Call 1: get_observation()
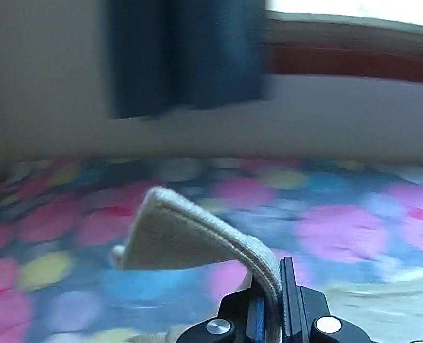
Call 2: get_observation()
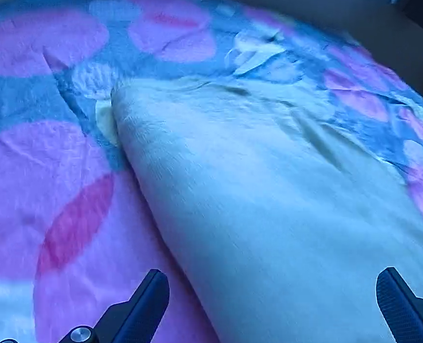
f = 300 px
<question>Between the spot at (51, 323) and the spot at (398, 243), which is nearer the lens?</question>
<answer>Closer: the spot at (51, 323)</answer>
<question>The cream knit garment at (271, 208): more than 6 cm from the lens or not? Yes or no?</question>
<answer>Yes</answer>
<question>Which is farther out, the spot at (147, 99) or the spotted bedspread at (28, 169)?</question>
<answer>The spot at (147, 99) is the farther one.</answer>
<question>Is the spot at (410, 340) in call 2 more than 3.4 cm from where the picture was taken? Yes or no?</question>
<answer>Yes</answer>
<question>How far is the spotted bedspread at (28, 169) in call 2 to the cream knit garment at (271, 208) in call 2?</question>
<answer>It comes to 14.8 cm.</answer>
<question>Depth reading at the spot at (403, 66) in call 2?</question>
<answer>Around 110.3 cm.</answer>
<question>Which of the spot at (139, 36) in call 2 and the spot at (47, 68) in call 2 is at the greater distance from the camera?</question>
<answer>the spot at (139, 36) in call 2</answer>
